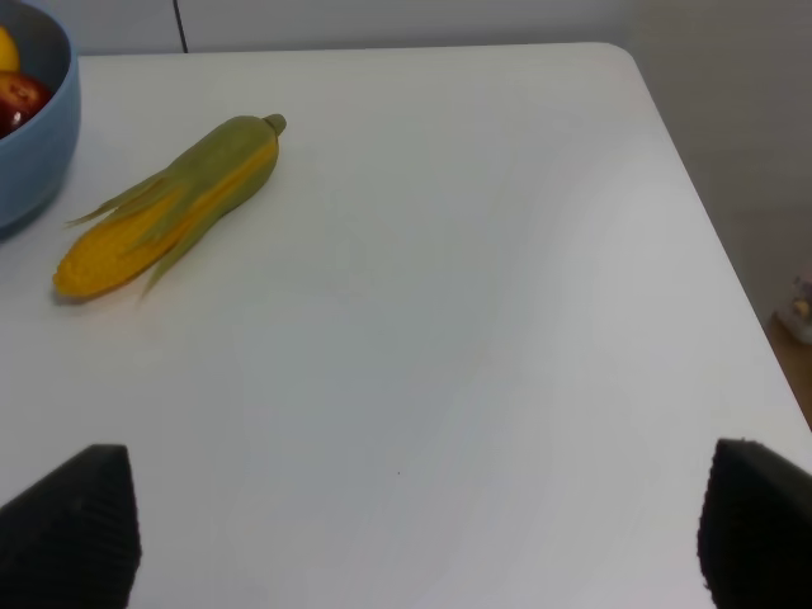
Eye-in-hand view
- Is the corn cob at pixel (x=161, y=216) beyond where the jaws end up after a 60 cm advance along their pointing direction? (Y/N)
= N
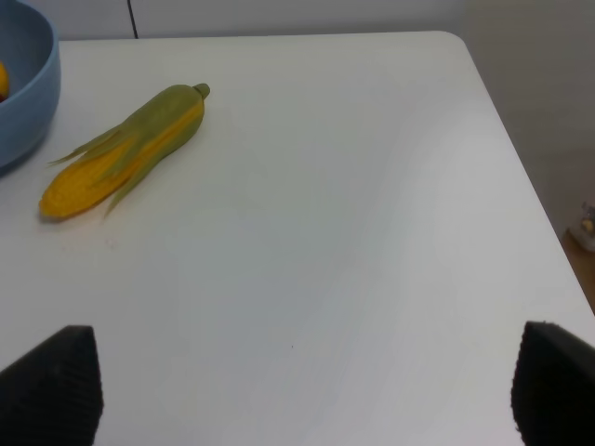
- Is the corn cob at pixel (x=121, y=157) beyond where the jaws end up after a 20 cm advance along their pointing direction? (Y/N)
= Y
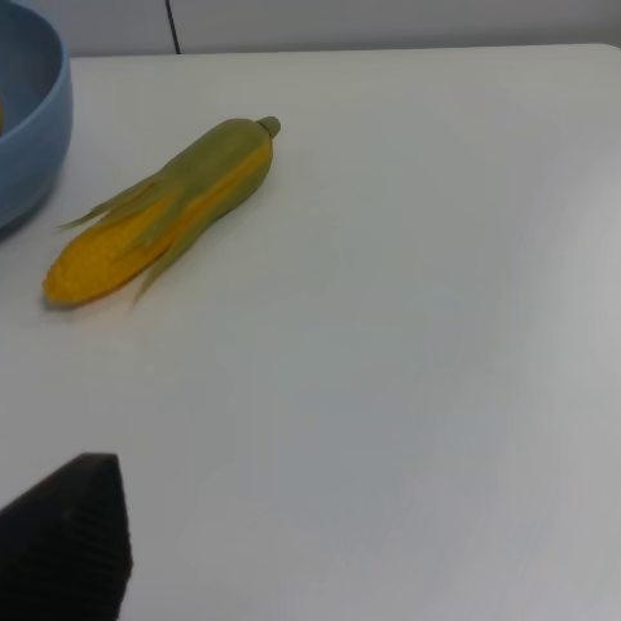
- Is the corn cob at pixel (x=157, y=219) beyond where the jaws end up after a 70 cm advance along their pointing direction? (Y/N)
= N
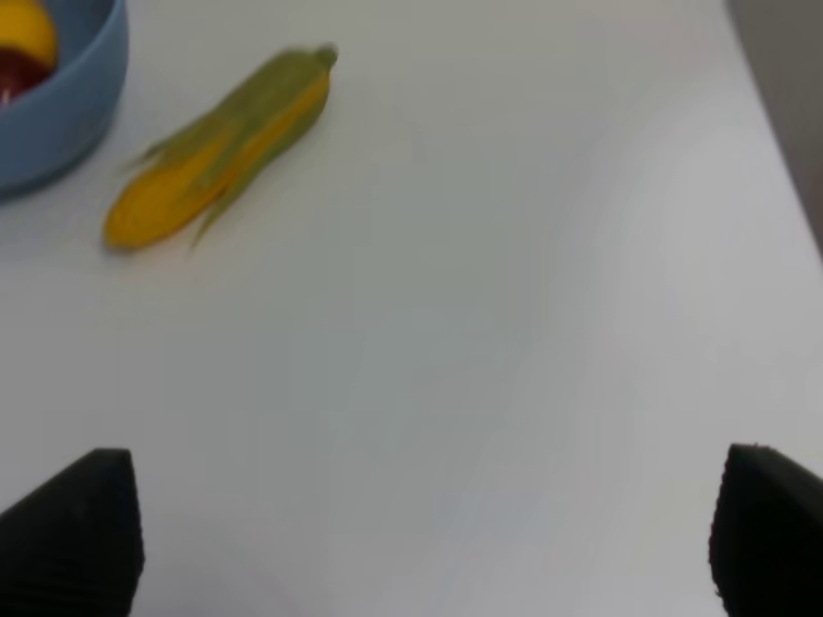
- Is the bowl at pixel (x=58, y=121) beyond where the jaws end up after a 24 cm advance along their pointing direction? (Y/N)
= Y
